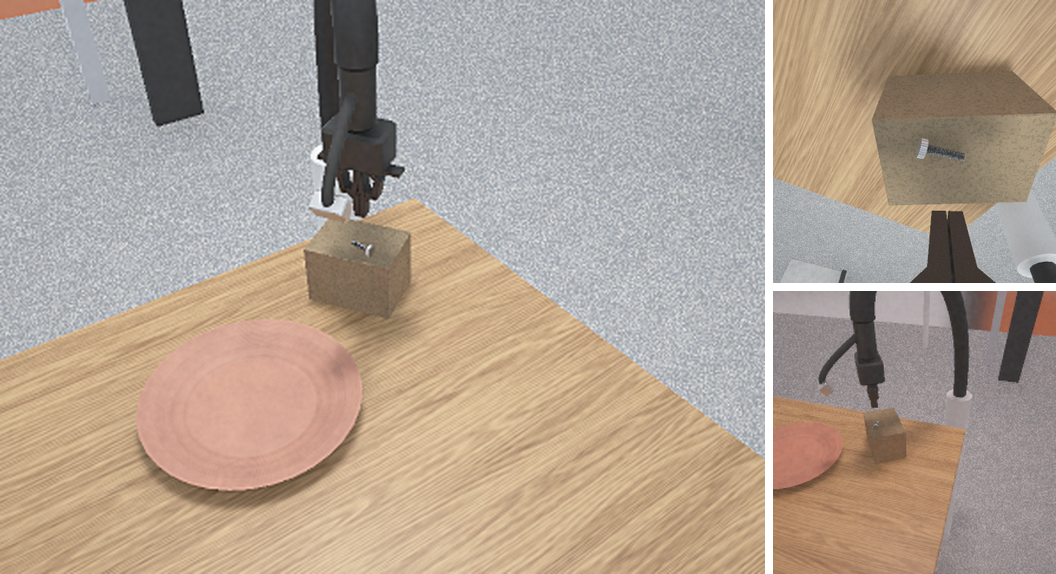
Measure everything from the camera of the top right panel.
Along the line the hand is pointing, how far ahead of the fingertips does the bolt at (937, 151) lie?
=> 0.052 meters
